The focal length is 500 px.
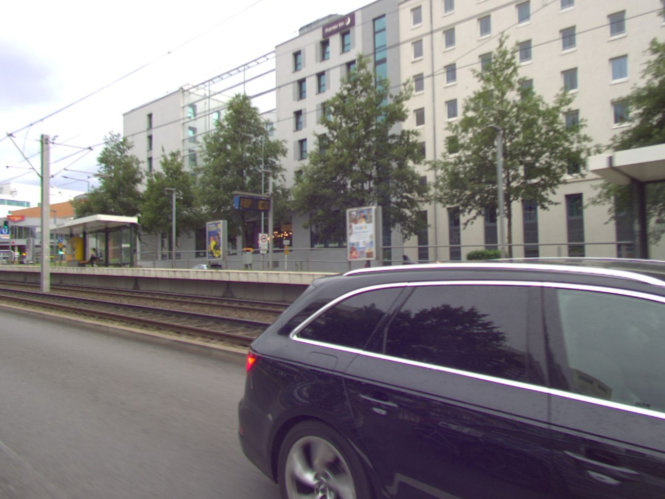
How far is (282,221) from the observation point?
42182 mm

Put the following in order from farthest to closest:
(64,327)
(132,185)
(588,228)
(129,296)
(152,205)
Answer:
1. (132,185)
2. (152,205)
3. (588,228)
4. (129,296)
5. (64,327)

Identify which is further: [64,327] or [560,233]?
[560,233]

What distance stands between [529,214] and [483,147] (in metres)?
7.33

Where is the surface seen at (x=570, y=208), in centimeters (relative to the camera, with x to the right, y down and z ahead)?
(1551, -263, 3215)

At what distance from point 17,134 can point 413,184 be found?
21.5 m

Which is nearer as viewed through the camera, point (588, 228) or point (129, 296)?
point (129, 296)

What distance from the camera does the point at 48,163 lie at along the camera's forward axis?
82.2 ft

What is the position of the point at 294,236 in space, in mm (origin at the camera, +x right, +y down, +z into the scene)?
(-3795, -1319, 51258)

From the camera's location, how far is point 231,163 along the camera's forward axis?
40999 mm

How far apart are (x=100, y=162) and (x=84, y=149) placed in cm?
3733

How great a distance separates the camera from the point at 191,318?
13448mm

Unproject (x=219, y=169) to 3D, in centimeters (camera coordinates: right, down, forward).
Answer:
(-916, -632, 4124)

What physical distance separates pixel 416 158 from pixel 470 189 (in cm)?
530

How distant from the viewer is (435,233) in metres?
38.0

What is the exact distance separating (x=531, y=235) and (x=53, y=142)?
93.1 feet

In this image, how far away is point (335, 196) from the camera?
1204 inches

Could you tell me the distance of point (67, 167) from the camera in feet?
84.9

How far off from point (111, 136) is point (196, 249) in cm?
1625

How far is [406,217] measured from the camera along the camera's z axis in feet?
105

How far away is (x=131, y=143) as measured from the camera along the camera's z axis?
70.3 meters

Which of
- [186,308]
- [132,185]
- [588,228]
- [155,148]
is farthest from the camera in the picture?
[155,148]

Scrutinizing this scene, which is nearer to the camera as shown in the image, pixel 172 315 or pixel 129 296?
pixel 172 315
